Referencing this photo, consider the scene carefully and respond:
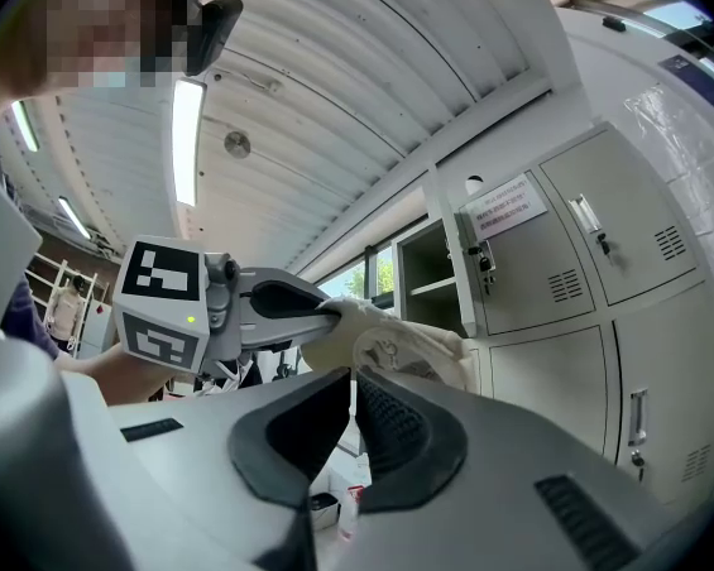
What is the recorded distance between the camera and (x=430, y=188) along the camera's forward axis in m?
1.28

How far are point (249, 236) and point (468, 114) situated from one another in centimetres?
295.3

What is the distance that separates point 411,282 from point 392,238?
4.391 ft

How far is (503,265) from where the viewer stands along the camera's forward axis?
16.83 inches

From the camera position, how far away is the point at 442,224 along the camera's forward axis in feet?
2.12

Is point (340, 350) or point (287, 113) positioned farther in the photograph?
point (287, 113)

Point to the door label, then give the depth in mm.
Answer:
[504,212], 440 mm

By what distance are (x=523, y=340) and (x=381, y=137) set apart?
160.2 cm

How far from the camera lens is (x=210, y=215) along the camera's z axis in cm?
209.5

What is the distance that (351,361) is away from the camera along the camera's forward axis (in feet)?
0.81

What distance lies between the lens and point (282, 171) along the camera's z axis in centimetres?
156.7

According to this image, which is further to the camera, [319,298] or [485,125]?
[485,125]

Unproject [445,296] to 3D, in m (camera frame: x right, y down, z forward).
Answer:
(0.360, 0.047, 0.741)

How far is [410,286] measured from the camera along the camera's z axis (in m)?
0.76

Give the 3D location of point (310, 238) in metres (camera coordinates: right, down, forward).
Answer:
(-0.669, -0.674, 2.622)

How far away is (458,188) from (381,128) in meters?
0.76

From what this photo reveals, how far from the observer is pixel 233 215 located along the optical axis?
83.78 inches

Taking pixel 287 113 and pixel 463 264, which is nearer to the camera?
pixel 463 264
